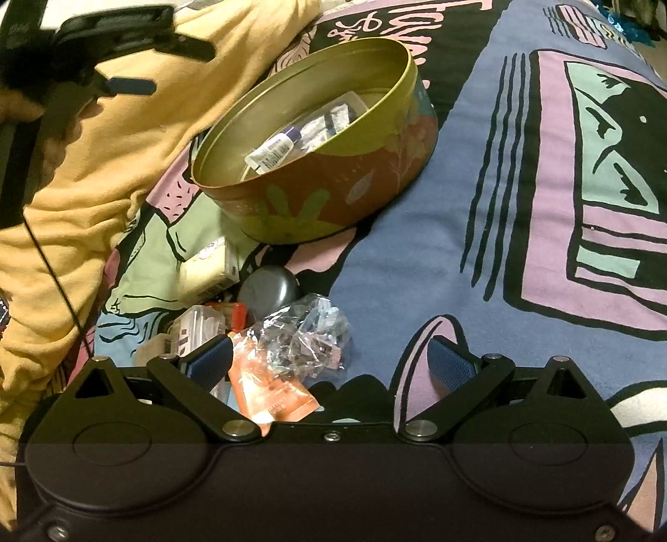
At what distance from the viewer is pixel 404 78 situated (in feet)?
0.68

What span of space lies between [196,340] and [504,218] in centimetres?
24.3

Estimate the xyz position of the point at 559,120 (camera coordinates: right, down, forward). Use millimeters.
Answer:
(203, -125, 199)

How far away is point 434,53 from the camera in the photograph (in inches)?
14.03

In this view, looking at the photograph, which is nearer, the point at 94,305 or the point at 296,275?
the point at 296,275

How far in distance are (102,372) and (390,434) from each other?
81 mm

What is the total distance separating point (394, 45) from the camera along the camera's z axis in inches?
10.62

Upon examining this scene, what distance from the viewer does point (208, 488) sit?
0.04 meters

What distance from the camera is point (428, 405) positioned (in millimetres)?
152

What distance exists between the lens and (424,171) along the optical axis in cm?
25.5

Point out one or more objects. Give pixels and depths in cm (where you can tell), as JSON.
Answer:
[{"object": "tube", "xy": [273, 152]}, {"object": "box", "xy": [206, 271], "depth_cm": 29.2}, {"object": "tin", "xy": [334, 196], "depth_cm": 23.7}, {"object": "yellow blanket", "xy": [104, 175], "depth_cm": 43.7}]

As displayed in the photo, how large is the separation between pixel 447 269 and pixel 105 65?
2.709 feet

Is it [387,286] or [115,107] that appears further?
[115,107]

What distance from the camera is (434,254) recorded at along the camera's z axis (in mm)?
209

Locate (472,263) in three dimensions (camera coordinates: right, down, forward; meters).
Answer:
(0.093, 0.001, 0.190)

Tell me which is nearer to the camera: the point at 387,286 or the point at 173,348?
the point at 387,286

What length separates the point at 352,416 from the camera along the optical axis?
0.17 metres

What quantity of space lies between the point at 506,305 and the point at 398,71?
0.29 meters
